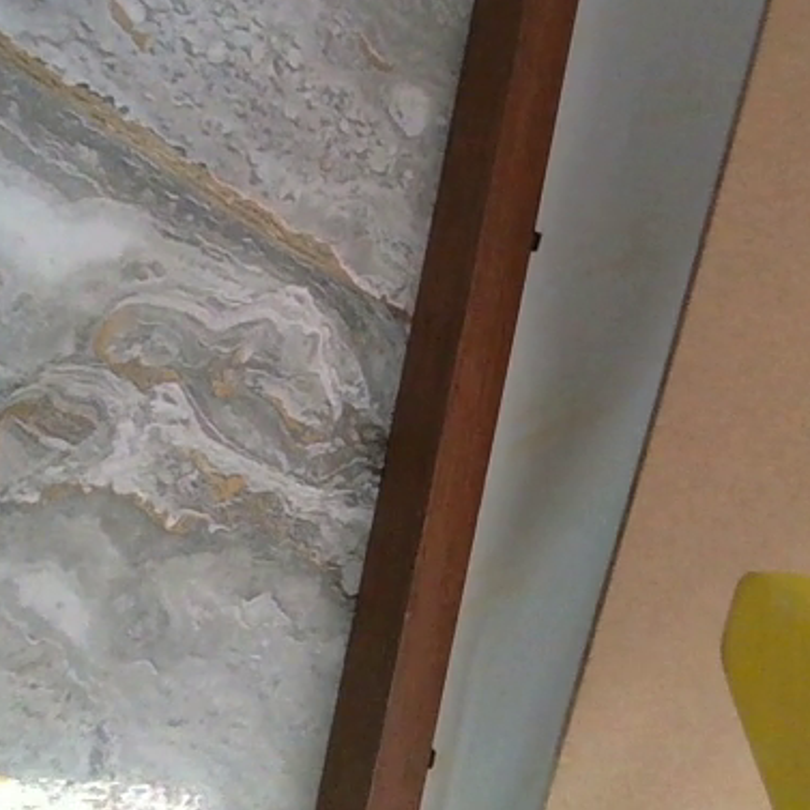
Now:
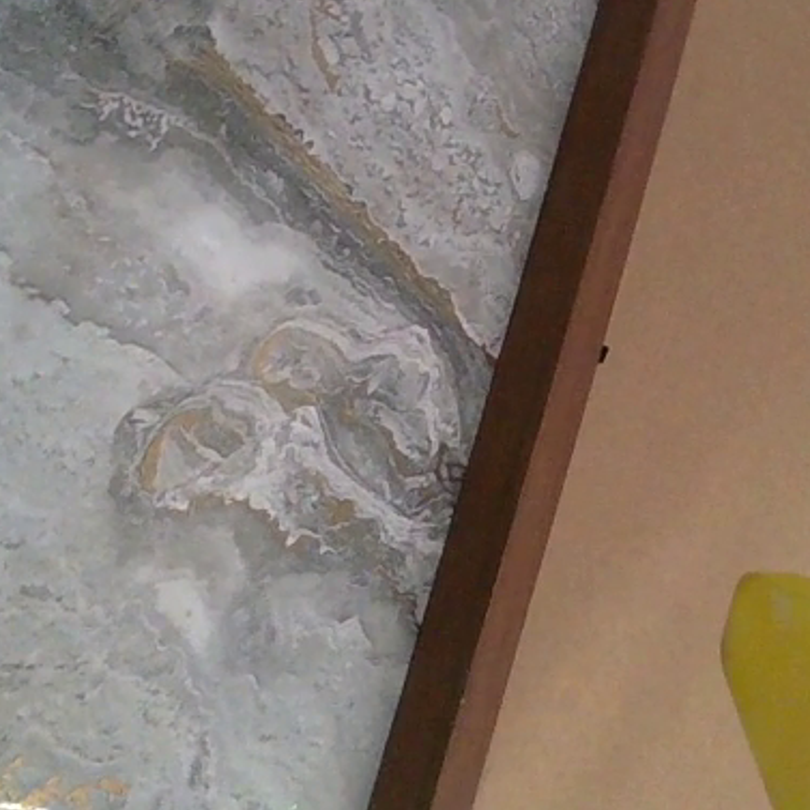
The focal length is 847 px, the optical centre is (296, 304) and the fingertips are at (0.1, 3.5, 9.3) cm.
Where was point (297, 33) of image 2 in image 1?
out of view
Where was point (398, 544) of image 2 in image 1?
[308, 515]
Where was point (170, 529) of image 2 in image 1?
[22, 523]
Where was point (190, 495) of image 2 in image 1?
[39, 486]
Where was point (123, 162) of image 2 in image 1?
out of view
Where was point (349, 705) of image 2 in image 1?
[274, 683]
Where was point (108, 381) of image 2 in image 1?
out of view
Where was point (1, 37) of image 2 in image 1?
out of view
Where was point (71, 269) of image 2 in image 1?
out of view
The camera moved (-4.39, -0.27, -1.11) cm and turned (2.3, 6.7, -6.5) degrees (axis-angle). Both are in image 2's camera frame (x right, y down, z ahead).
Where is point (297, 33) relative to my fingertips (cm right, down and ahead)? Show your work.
Same point in image 1: out of view, so can't triangulate
Depth ≈ 14.4 cm
Right of the camera = (x − centre x) × depth / focal length = (297 − 296) × 14.4 / 847 = 0.0 cm
Down from the camera = (y − centre y) × depth / focal length = (33 − 304) × 14.4 / 847 = -4.6 cm
From the fingertips = (right, down, depth) − fingertips = (0.0, -4.6, 14.4) − (0.1, 3.5, 9.3) = (-0.1, -8.1, 5.1) cm
Would the fingertips close on that exact spot? no
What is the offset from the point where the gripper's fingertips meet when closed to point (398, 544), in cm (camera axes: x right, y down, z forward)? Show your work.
Same point in image 1: (308, 515)
Lens distortion: small
With the camera's turn undone = (308, 515) rotated by (-2.3, -6.7, 6.5) degrees = (182, 547)
Disparity in x = 182 − 398 = -216 px
Pixels from centre = 182 − 296 = -114 px
Depth = (focal length × move right − pixels from centre × move ahead) / disparity = (847 × (-4.39) − (-114) × (-1.11)) / (-216) = (-3718.33 − 126.54) / (-216) = -3844.87 / (-216) = 17.8 cm
Right of the camera = (x − centre x) × depth / focal length = (398 − 296) × 17.8 / 847 = 2.1 cm
Down from the camera = (y − centre y) × depth / focal length = (544 − 304) × 17.8 / 847 = 5.0 cm
From the fingertips = (right, down, depth) − fingertips = (2.1, 5.0, 17.8) − (0.1, 3.5, 9.3) = (2.0, 1.5, 8.5) cm
Would the fingertips close on that exact spot? no
